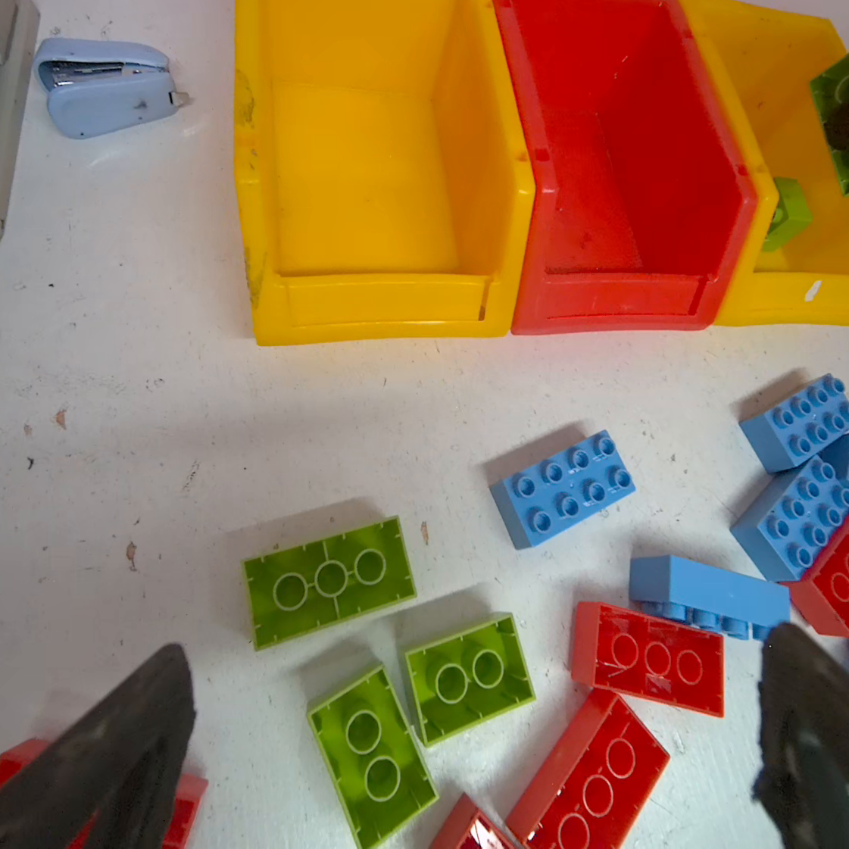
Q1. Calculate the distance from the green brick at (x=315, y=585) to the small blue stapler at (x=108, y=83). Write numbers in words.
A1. twenty-four centimetres

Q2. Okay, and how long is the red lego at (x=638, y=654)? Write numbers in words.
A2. seven centimetres

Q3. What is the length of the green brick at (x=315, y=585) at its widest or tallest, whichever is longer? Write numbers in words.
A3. six centimetres

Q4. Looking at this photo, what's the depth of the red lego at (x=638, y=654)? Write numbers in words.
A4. twenty-two centimetres

